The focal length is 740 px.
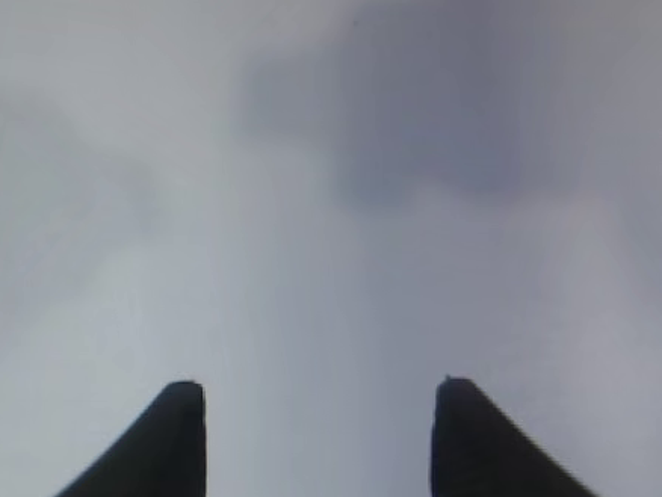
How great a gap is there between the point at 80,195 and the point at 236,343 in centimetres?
6.8

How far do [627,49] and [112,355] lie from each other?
0.630 feet

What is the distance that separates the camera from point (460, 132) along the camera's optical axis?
0.788 ft

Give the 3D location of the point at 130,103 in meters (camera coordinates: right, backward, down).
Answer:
(-0.062, -0.229, -0.045)

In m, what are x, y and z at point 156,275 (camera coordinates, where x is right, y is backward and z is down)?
(-0.055, -0.234, 0.009)

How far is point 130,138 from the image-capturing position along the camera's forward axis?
0.754 ft

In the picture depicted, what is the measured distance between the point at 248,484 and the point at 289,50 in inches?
5.51

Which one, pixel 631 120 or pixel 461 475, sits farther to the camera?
pixel 631 120

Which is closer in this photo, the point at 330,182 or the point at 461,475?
the point at 461,475

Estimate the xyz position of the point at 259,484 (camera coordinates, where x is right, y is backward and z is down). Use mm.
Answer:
(-23, -243, 77)

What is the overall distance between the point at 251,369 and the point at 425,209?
0.076 metres

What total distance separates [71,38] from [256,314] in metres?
0.103

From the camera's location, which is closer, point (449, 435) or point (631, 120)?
point (449, 435)

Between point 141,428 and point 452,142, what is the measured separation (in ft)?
0.541

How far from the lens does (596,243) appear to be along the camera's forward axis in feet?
0.814

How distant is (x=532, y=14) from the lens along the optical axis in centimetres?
23.9

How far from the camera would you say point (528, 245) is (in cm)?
24.6

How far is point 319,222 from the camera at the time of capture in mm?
238

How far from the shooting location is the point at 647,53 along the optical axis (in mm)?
244

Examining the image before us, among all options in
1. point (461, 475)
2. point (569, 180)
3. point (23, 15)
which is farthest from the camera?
point (569, 180)

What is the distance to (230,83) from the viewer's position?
0.760ft

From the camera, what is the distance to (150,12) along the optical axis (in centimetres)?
22.7

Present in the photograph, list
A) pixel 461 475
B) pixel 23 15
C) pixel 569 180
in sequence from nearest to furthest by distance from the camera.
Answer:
1. pixel 461 475
2. pixel 23 15
3. pixel 569 180
